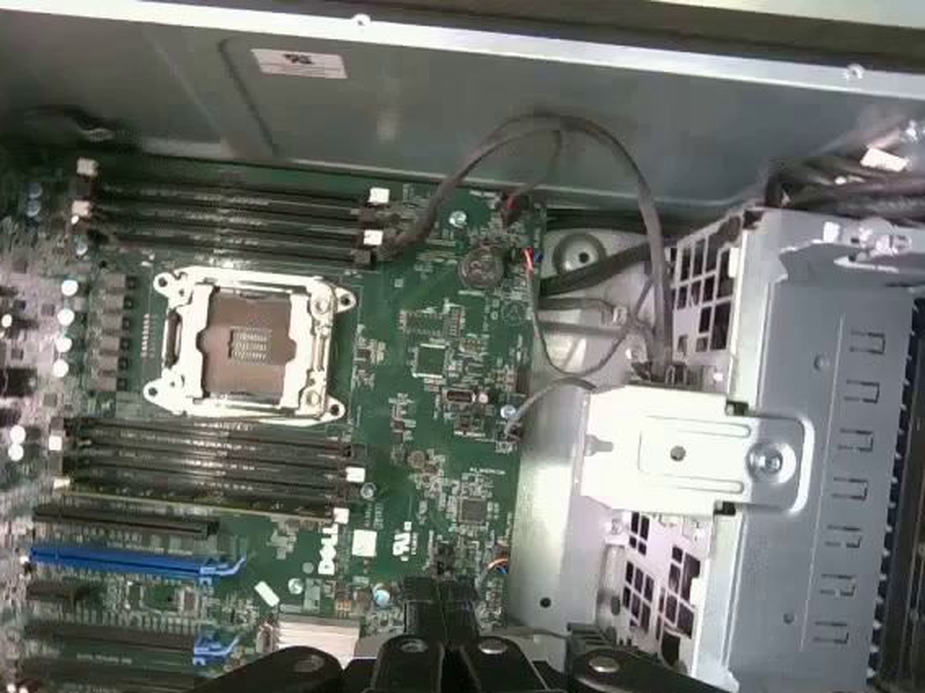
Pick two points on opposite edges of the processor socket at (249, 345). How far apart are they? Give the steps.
Real size ≈ 8.5 cm
Endpoints: (165, 338), (329, 353)
Apparent size = √((329 − 165)² + (353 − 338)²) = 165 px
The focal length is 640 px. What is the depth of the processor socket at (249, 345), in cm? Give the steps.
Distance = focal length × real size / apparent size = 640 × 8.5 / 165 = 33.0 cm
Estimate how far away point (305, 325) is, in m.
0.33
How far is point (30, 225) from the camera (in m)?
0.33
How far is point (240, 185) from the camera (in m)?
0.33
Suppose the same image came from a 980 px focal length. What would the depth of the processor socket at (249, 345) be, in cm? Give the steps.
Distance = focal length × real size / apparent size = 980 × 8.5 / 165 = 50.5 cm
